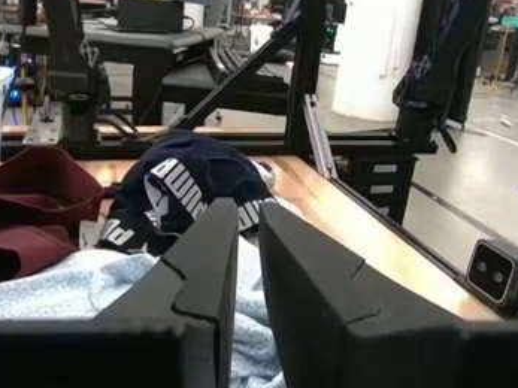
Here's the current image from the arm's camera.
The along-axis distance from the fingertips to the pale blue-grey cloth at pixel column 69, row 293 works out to 0.177 meters.
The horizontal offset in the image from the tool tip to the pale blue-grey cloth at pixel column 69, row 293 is 0.103 meters to the left.
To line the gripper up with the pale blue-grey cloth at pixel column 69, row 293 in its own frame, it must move 0.160 meters down.
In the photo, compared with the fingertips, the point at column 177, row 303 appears lower.
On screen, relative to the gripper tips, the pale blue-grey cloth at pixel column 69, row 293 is lower.
